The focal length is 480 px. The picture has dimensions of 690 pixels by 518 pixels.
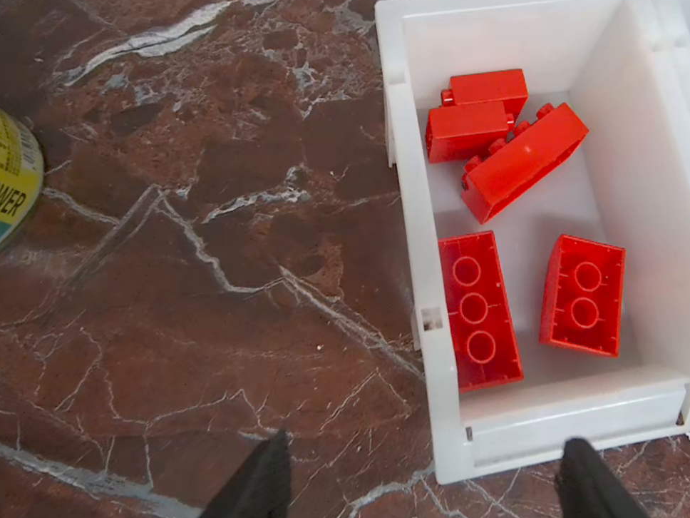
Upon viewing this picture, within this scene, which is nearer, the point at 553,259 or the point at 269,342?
the point at 553,259

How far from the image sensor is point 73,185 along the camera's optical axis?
0.907 feet

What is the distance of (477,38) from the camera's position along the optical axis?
0.203 metres

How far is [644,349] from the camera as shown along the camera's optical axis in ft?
0.721

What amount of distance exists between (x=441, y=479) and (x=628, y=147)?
158 mm

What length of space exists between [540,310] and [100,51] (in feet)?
0.918

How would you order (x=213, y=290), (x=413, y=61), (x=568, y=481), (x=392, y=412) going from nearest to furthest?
(x=568, y=481) → (x=413, y=61) → (x=392, y=412) → (x=213, y=290)

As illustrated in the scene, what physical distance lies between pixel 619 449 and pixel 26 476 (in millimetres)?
269

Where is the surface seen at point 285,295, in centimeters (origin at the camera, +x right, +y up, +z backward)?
(-2.8, -1.5, -25.3)

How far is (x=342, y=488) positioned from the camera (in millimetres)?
234

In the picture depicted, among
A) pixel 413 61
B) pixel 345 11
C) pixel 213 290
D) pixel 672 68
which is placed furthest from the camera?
pixel 345 11

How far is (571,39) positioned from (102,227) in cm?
25.2

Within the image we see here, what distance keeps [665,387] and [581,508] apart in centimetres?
13.7

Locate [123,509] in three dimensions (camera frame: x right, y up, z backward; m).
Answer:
(-0.093, -0.099, -0.244)

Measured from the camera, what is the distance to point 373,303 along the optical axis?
24.8cm

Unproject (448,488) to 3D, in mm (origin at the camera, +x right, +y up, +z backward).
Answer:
(49, -97, -229)

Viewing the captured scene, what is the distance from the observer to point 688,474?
0.710 ft

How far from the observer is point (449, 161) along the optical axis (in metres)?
0.254

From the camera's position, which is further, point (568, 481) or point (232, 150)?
point (232, 150)

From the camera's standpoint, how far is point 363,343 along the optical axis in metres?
0.245

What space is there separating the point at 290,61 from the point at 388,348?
0.162 meters

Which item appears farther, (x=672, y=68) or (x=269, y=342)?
(x=269, y=342)

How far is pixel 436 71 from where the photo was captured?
8.84 inches
